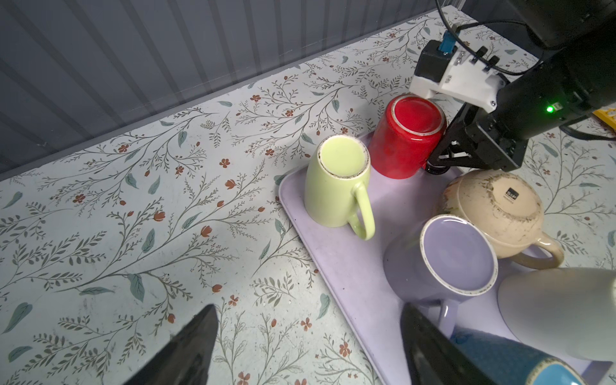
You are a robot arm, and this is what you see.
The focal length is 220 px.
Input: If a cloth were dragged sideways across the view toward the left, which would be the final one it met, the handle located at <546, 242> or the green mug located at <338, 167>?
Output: the green mug
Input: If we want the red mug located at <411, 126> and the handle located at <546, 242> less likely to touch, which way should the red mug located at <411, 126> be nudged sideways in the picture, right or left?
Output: left
